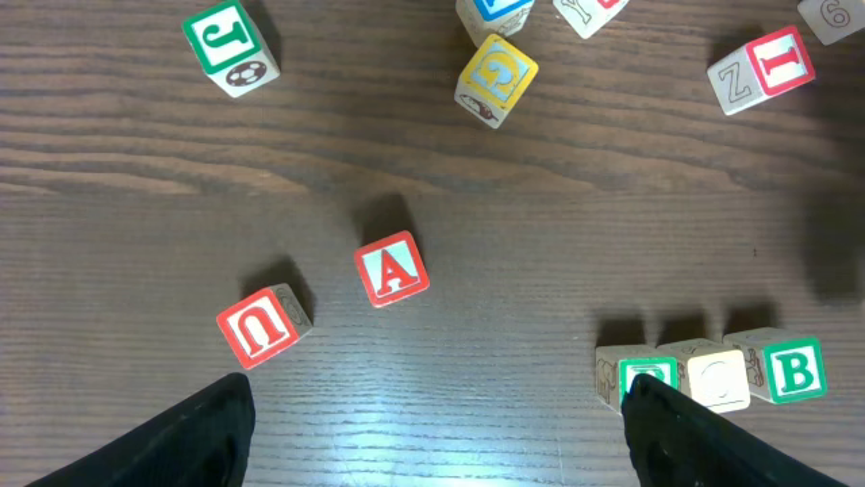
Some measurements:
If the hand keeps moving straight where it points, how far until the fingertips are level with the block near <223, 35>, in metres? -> 0.163 metres along the approach axis.
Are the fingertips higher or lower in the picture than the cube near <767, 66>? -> In the picture, the fingertips appear lower than the cube near <767, 66>.
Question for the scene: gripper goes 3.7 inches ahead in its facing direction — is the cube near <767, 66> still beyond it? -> yes
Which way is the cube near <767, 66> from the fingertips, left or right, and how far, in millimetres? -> 170 millimetres to the right, more or less.
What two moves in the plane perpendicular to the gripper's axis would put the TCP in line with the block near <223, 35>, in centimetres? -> The gripper should go 10.2 centimetres to the left and 7.0 centimetres up.
